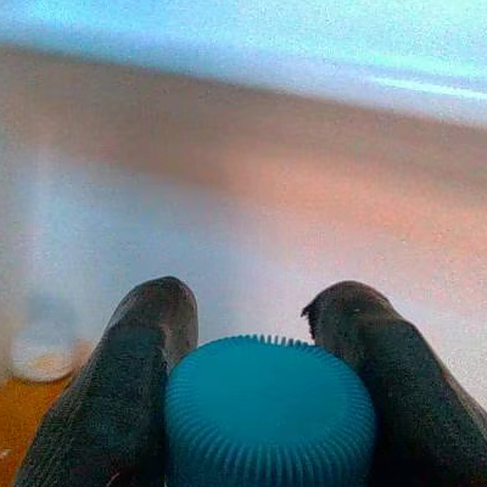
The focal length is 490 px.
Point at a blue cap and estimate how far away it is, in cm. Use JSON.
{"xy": [270, 416], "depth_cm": 6.4}
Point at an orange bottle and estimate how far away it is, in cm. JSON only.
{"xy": [5, 419], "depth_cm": 22.6}
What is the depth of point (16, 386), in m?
0.23
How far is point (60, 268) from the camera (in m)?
0.24
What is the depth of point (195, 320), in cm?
9.5
